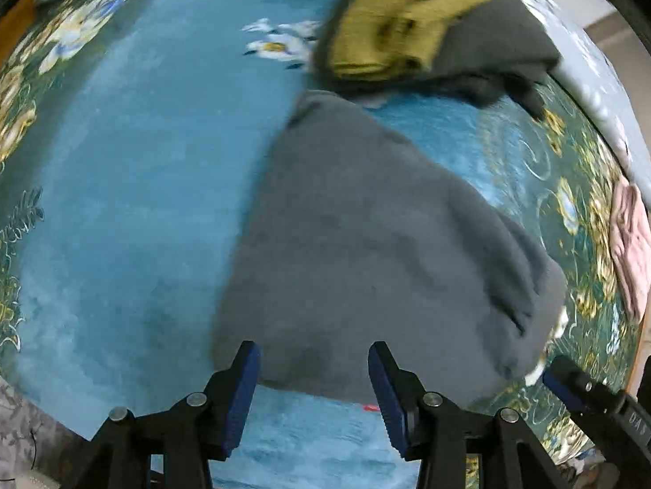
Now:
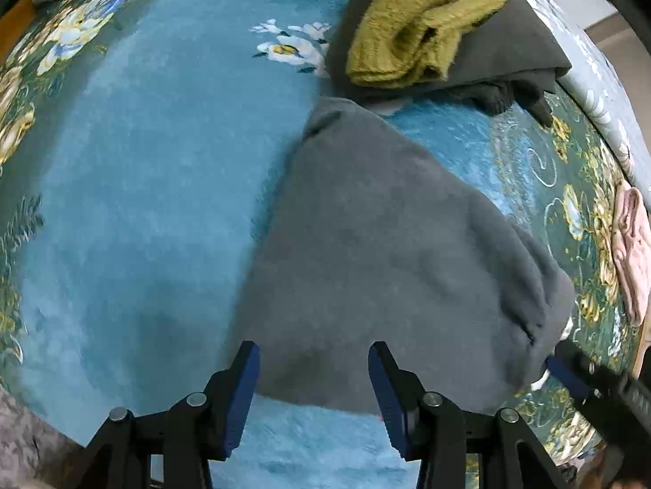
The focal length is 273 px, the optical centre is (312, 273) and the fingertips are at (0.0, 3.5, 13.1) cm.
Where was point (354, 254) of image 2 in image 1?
[337, 243]
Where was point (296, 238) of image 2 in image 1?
[280, 228]
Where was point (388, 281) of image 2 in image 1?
[373, 269]
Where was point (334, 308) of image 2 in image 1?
[319, 295]
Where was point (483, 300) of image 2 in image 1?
[469, 288]
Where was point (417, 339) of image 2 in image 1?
[404, 327]
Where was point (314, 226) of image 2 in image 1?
[295, 214]
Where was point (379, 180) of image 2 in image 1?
[359, 170]
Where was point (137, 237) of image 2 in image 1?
[129, 230]
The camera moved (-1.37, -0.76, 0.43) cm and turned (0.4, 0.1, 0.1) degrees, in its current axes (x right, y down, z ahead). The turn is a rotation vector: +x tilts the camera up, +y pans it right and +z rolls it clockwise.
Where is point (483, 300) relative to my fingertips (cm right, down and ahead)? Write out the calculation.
In image 1: (469, 288)
Lens distortion: too large to triangulate
Estimated depth ≈ 21.1 cm
Right of the camera ≈ 15.5 cm
Down from the camera ≈ 2.5 cm
Offset = (right, down, depth) − fingertips = (15.5, 2.5, 21.1) − (0.0, 3.5, 13.1) = (15.5, -1.0, 8.0) cm
Between the fingers? no
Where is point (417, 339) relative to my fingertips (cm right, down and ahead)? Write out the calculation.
In image 1: (404, 327)
Lens distortion: too large to triangulate
Estimated depth ≈ 20.4 cm
Right of the camera ≈ 8.5 cm
Down from the camera ≈ 5.3 cm
Offset = (right, down, depth) − fingertips = (8.5, 5.3, 20.4) − (0.0, 3.5, 13.1) = (8.5, 1.8, 7.3) cm
Between the fingers? no
